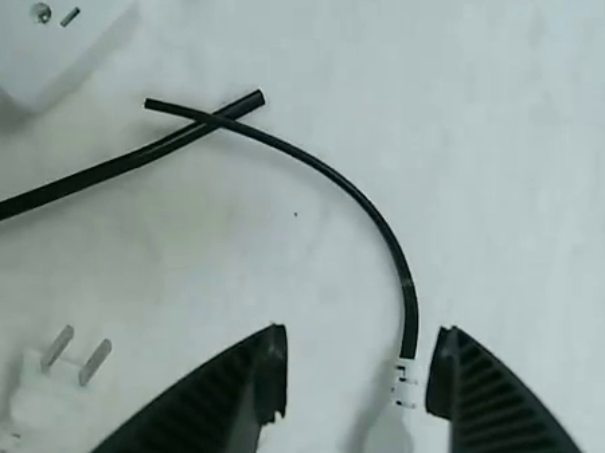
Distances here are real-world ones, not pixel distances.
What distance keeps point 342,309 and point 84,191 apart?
8.9cm

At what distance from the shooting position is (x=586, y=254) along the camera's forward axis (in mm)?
199

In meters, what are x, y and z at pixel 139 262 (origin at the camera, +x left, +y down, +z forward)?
(0.051, 0.011, 0.191)

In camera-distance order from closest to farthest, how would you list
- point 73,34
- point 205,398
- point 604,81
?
1. point 205,398
2. point 73,34
3. point 604,81

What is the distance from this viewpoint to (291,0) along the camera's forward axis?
19.3cm

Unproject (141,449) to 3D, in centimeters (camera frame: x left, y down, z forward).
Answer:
(2.4, 3.4, 9.2)

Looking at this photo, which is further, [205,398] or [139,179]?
[139,179]

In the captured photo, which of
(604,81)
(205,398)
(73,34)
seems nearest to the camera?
(205,398)

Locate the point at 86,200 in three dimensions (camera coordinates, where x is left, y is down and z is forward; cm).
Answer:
(6.7, -0.8, 19.1)

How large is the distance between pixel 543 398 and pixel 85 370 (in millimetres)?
149

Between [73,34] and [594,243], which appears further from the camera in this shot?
[594,243]

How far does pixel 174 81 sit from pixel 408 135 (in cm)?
7.5

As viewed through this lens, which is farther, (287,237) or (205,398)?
(287,237)

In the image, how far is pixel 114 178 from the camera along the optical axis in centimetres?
19.1

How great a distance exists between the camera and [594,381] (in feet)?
0.660

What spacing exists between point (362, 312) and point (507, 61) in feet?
0.305

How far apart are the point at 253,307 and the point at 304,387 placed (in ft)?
0.102

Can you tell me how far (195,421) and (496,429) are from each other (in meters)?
0.048

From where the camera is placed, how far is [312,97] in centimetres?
19.4

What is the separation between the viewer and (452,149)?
0.196m

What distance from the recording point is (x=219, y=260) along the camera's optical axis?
19.3 centimetres

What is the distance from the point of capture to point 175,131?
0.629 ft

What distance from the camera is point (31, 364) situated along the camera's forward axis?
0.190 meters
